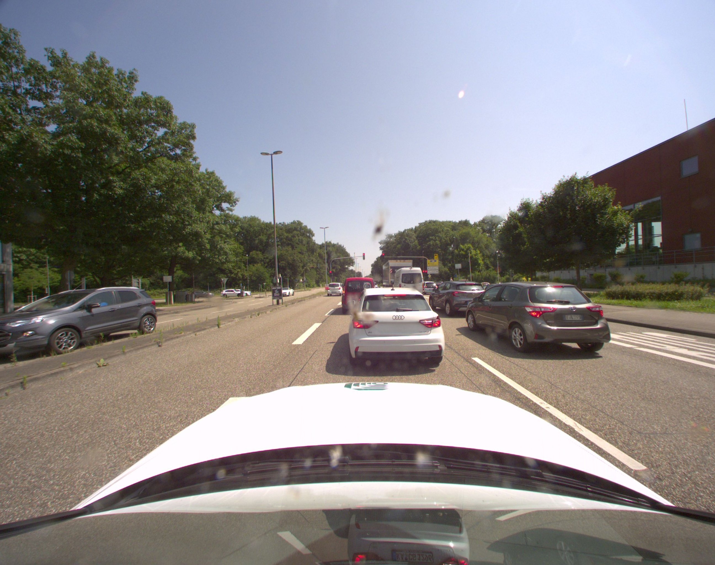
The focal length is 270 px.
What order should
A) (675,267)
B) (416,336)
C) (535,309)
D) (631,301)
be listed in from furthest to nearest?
(675,267) → (631,301) → (535,309) → (416,336)

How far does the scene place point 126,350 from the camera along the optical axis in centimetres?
568

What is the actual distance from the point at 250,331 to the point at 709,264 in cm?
2950

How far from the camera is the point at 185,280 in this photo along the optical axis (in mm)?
76574

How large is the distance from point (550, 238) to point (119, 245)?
94.9ft

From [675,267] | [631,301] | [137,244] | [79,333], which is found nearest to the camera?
[79,333]

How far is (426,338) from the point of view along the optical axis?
4469 millimetres

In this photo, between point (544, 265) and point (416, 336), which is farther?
point (544, 265)

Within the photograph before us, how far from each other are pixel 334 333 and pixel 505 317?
4.52 m

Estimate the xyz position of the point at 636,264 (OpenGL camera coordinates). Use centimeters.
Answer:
(2573, 156, -2511)

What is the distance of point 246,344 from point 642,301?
54.9 ft

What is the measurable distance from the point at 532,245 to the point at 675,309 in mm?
9876

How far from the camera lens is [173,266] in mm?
35919

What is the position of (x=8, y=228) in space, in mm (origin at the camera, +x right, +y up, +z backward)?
(-19032, 2761, -14362)

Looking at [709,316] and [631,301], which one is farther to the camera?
[631,301]

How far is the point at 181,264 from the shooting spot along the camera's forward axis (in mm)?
36863

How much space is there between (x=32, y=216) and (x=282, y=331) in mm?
16560

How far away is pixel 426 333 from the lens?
180 inches

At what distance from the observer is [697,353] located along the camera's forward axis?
17.9 ft

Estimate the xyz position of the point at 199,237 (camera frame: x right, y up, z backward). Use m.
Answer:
(-13.04, 3.42, -21.35)

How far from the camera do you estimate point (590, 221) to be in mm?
16793

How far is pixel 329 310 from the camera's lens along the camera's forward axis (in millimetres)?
14551

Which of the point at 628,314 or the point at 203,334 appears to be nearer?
the point at 203,334
